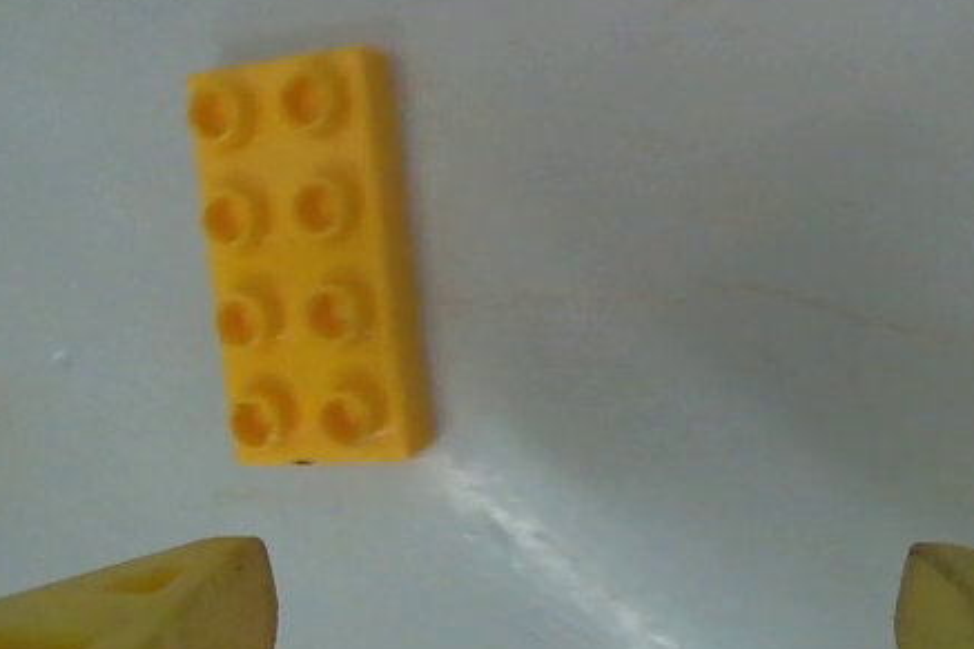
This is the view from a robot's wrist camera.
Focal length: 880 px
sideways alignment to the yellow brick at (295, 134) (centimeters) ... 4 to the left
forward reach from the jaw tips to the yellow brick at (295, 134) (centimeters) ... 6
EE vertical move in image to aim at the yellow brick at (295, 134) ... up
